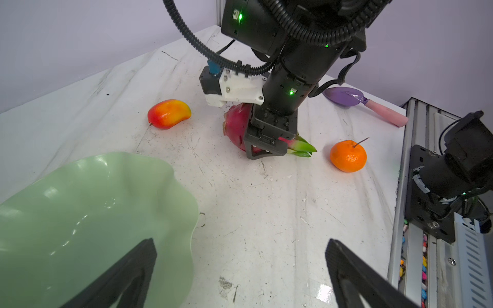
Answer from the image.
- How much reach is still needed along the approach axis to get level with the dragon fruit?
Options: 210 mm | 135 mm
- 210 mm
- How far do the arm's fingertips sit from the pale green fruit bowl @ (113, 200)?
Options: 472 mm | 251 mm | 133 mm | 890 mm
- 251 mm
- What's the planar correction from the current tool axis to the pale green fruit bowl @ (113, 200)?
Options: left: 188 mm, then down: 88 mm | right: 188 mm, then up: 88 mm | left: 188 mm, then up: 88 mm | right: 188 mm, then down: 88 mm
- left: 188 mm, then down: 88 mm
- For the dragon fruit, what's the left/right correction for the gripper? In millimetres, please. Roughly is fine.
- Left: 8 mm
